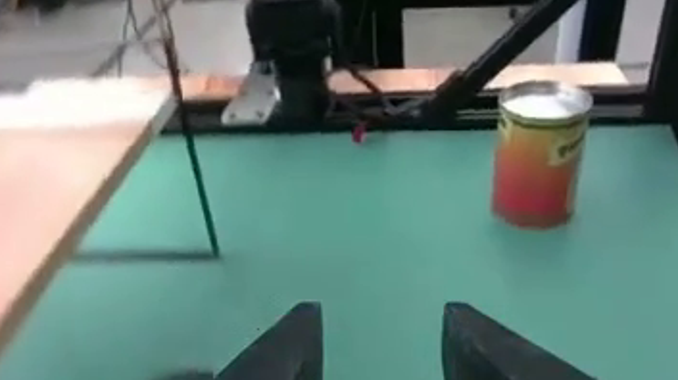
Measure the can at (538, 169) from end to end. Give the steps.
Physical size: about 11.4 cm
Opposite edges: (533, 227), (547, 82)
Size in pixels = sqrt((547 - 533)^2 + (227 - 82)^2) = 146 px
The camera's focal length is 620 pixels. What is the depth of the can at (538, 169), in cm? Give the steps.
Depth = focal length * physical size / size in pixels = 620 * 11.4 / 146 = 48.4 cm
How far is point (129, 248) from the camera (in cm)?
52.3
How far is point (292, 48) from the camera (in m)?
0.604
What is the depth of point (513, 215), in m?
0.498
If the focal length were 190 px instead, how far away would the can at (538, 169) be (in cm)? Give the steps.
Depth = focal length * physical size / size in pixels = 190 * 11.4 / 146 = 14.8 cm
